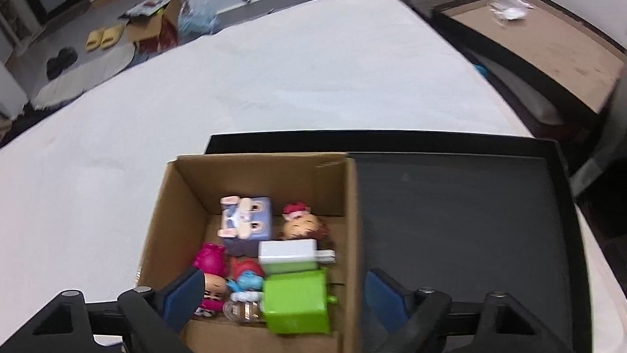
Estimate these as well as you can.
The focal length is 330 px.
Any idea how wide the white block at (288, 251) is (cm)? 2.6 cm.
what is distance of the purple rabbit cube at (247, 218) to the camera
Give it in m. 0.288 m.
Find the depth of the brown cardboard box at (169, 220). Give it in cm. 26.2 cm.
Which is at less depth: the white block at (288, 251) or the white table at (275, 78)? The white block.
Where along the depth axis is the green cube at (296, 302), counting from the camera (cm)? 24.2 cm.
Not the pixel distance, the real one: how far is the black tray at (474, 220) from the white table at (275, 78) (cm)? 32.7 cm.
